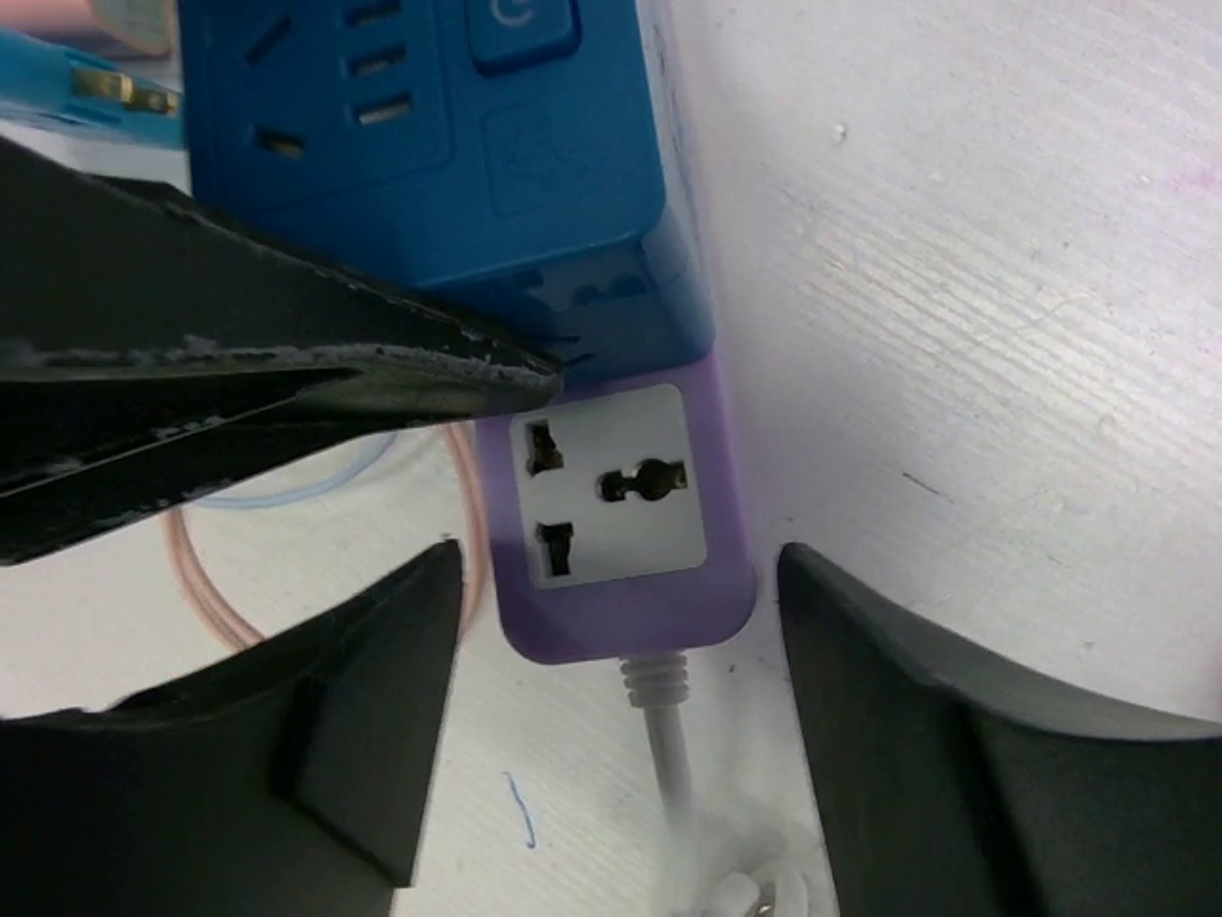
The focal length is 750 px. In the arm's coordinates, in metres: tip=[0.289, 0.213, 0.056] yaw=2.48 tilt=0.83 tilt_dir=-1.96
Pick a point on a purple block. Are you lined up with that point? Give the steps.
Purple block: at (684, 610)
Going straight down, the gripper lands at: (619, 560)
Gap right in the picture ≈ 0.016 m
Gap up in the picture ≈ -0.006 m
Picture right, in the arm's axes = (cos(yaw), sin(yaw)) = (cos(2.48), sin(2.48)) = (-0.789, 0.614)
Picture up, in the arm's axes = (-sin(yaw), cos(yaw)) = (-0.614, -0.789)
Move = gap right × picture right + gap up × picture up = 0.016 × (-0.789, 0.614) + (-0.006) × (-0.614, -0.789) = (-0.009, 0.015) m
Goal = tip + move = (0.289, 0.213) + (-0.009, 0.015) = (0.280, 0.228) m
Length of the move = √((-0.009)² + 0.015²) = 0.017 m
Lined up (within 0.02 m)? 0.017 < 0.02, so yes
